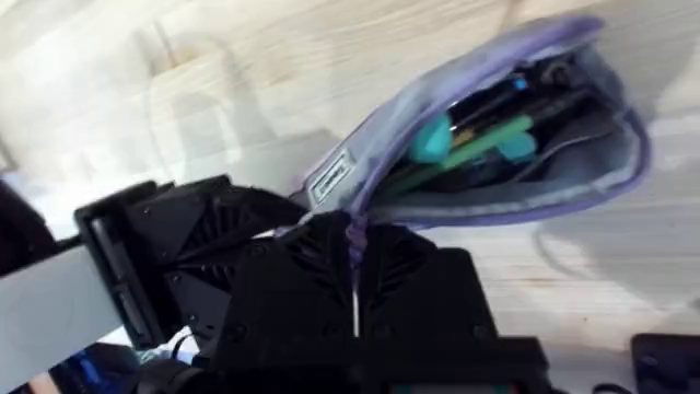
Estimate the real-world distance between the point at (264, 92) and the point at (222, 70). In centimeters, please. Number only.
4.6

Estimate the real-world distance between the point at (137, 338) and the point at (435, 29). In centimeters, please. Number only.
28.7

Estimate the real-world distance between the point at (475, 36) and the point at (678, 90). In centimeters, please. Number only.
12.0

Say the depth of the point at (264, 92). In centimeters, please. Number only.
34.9

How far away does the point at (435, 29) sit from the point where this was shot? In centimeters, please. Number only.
27.2

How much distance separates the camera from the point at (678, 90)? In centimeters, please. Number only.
23.0

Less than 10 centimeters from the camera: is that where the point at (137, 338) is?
No.

